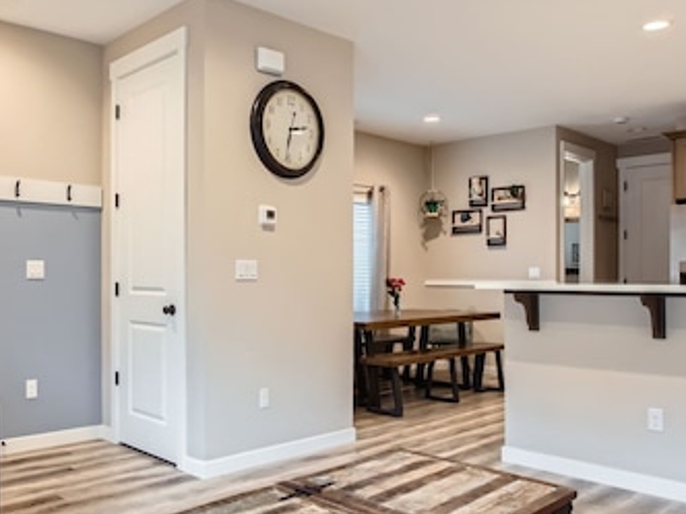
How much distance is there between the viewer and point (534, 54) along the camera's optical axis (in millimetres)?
4844

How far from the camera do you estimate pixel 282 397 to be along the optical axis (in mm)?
3825

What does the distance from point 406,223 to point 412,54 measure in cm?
303

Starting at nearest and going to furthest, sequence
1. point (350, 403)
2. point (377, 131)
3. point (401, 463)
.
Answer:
point (401, 463) < point (350, 403) < point (377, 131)

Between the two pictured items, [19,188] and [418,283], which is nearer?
[19,188]

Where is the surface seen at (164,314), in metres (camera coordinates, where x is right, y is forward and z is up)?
(-1.02, 3.61, -0.33)

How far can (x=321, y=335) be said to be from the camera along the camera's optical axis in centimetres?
408

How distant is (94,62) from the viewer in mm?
4103

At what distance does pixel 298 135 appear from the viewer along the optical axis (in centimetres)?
392

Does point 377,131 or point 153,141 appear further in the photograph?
point 377,131

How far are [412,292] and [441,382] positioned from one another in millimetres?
1163

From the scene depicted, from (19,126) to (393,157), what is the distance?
175 inches

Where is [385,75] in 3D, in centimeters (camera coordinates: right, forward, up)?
(30, 515, 139)

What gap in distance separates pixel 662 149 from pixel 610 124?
1.07m

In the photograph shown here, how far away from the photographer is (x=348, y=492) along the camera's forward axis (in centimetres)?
190

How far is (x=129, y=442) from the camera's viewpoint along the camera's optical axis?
388 centimetres

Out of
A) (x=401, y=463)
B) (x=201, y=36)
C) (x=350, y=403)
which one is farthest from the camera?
(x=350, y=403)

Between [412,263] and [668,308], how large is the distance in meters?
4.18

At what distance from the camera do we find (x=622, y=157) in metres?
8.11

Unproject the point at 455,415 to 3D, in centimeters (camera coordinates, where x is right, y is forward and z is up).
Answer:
(84, 525, -124)

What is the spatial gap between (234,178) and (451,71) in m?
2.30

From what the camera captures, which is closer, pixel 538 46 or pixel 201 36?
pixel 201 36

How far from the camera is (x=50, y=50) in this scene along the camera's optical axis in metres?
3.87
